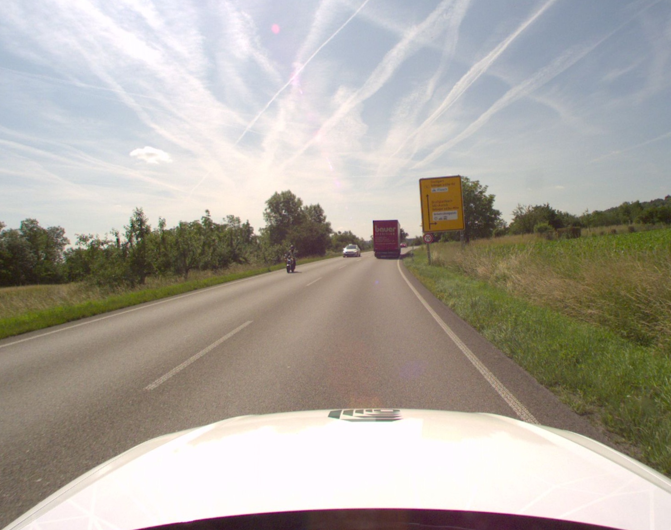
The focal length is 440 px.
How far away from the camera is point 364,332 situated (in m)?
7.59

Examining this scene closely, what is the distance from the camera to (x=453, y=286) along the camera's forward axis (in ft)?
42.9

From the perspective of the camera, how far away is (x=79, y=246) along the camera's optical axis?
24148mm

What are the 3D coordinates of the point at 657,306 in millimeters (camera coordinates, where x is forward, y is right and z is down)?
(5840, 4410, 559)

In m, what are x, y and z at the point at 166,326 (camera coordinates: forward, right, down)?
(8.89, -3.31, 1.17)

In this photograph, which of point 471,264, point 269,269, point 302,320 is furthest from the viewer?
point 269,269

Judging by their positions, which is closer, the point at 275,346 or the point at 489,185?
the point at 275,346

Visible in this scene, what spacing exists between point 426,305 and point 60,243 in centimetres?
2272

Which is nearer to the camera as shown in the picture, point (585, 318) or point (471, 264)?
point (585, 318)

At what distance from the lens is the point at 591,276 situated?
7484 mm

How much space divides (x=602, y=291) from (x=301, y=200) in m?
65.2

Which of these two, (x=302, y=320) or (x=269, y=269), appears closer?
(x=302, y=320)

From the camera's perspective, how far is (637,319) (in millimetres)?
6425

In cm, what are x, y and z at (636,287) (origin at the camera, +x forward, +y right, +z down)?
(674, 476, 35)

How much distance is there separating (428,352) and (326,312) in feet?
13.1

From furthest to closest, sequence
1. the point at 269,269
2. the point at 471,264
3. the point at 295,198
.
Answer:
1. the point at 295,198
2. the point at 269,269
3. the point at 471,264

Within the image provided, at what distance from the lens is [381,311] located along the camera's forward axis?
996 cm

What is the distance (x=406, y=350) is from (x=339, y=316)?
10.8ft

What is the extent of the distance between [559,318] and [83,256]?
24.2 m

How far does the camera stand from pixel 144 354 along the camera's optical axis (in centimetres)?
656

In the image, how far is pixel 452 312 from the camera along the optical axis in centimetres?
958

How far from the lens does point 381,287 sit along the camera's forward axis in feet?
50.5

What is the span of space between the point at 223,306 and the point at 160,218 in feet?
50.3
